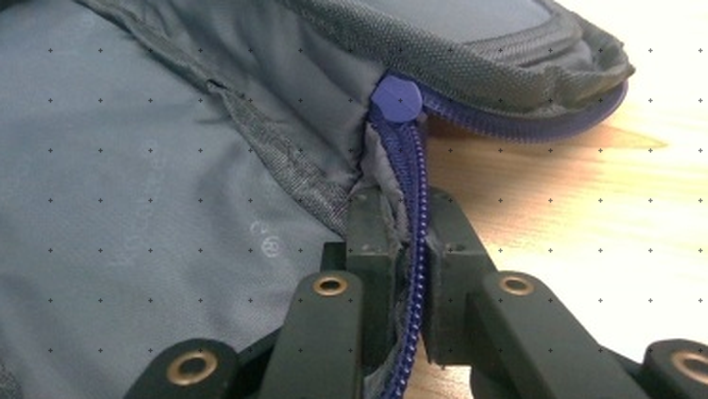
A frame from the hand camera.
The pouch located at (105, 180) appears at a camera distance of 0.114 m.
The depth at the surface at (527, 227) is 0.121 m.
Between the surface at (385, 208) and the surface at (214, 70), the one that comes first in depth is the surface at (385, 208).
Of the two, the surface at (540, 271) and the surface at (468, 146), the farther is the surface at (468, 146).
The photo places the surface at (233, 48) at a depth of 0.126 m.
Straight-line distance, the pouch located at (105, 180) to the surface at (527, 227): 0.121 m.
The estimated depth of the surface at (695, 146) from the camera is 0.130 m.
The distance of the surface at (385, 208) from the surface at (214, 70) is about 0.084 m.
